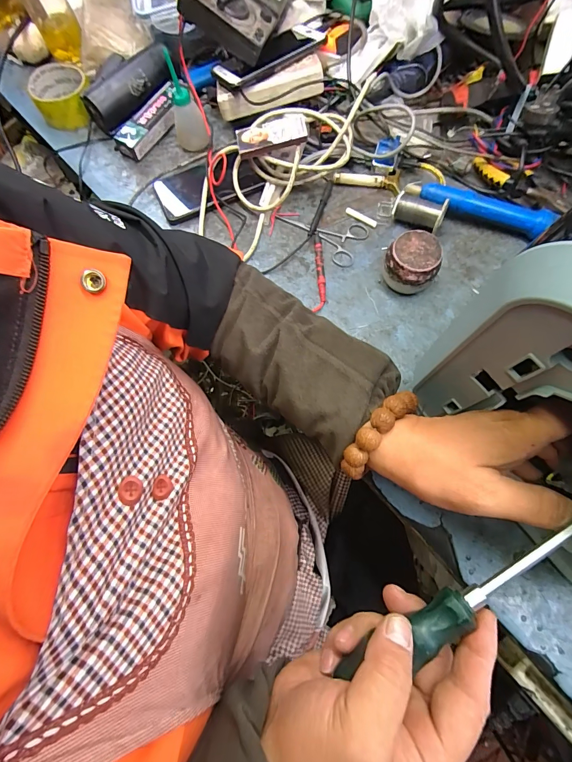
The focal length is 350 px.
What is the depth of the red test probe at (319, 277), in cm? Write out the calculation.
Endpoints: (317, 235), (316, 313)
Real size ≈ 10.1 cm
Size in the image = √((317 − 316)² + (313 − 235)²) = 78 px
Depth = focal length × real size / size in the image = 350 × 10.1 / 78 = 45.3 cm
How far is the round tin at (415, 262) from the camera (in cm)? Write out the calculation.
Endpoints: (412, 230), (412, 295)
Real size ≈ 7.8 cm
Size in the image = 295 − 230 = 65 px
Depth = focal length × real size / size in the image = 350 × 7.8 / 65 = 42.0 cm
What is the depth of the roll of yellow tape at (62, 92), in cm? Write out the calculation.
Endpoints: (58, 62), (58, 129)
Real size ≈ 10.4 cm
Size in the image = 129 − 62 = 67 px
Depth = focal length × real size / size in the image = 350 × 10.4 / 67 = 54.3 cm
